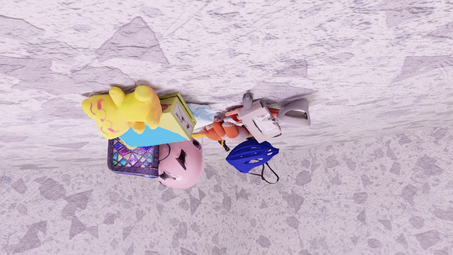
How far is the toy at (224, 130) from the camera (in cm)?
120.8
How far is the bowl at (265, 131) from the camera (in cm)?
141.4
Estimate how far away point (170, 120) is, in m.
0.880
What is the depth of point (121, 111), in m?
0.769
